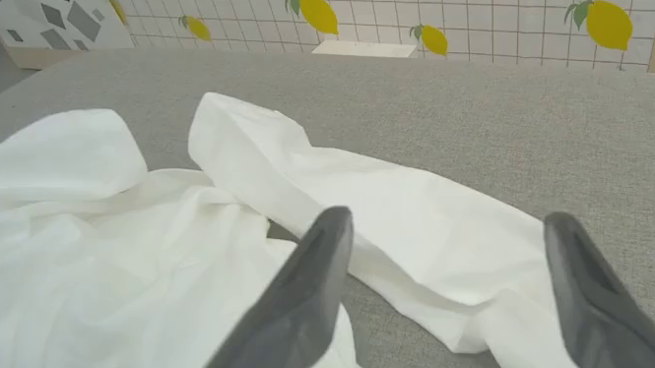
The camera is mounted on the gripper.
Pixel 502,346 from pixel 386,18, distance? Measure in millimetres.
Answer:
About 883 mm apart.
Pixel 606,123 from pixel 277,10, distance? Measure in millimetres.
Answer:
About 898 mm apart.
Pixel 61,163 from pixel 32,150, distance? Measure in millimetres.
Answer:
About 13 mm apart.
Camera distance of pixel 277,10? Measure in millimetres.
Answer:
Depth: 1089 mm.
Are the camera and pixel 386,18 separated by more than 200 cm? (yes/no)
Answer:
no
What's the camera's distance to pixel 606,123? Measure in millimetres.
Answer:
Maybe 310 mm.
